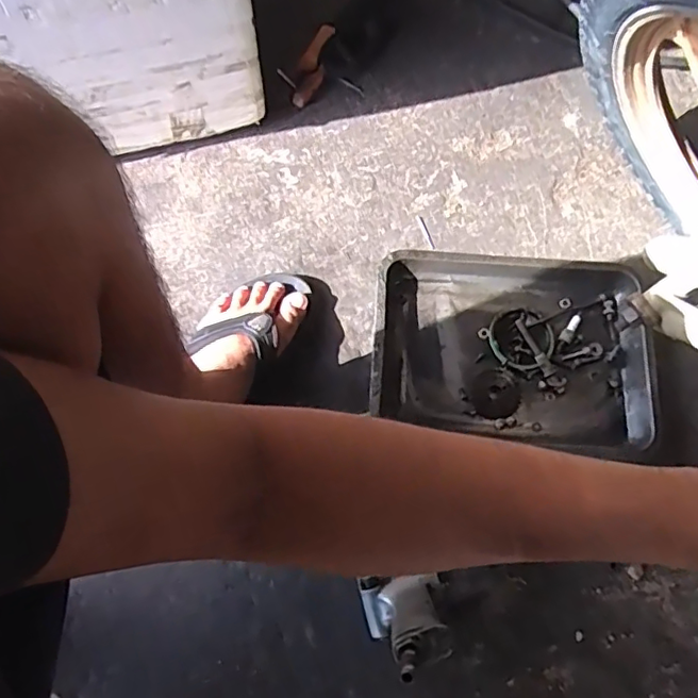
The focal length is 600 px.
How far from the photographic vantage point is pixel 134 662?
2.141 feet

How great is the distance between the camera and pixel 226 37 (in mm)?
686

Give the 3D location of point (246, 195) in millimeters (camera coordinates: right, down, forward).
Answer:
(-142, -213, 827)

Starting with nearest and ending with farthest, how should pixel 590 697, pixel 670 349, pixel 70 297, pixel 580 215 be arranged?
pixel 70 297 → pixel 590 697 → pixel 670 349 → pixel 580 215

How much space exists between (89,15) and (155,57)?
0.084 meters

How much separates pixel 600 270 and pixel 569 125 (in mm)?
245

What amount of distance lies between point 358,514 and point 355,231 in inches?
21.93

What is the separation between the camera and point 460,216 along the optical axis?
82.4cm

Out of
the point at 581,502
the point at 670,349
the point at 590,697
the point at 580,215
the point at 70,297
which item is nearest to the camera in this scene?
the point at 70,297

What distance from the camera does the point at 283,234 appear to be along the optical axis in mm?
809

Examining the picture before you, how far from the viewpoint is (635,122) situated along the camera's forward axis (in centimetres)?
67.4

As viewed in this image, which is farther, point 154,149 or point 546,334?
point 154,149

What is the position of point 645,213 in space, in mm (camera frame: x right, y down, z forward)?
(407, -186, 819)

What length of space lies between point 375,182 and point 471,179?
137mm

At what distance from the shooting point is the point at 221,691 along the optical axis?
2.138 feet

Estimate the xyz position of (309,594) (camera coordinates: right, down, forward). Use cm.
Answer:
(-4.5, 27.8, 67.7)

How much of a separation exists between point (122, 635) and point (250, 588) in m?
0.145

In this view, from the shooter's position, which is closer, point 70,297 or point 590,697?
point 70,297

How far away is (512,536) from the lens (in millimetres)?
320

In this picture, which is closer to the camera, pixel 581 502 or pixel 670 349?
pixel 581 502

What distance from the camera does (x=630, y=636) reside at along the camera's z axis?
2.169ft

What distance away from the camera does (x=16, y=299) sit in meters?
0.231

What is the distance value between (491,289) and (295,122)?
36.8cm
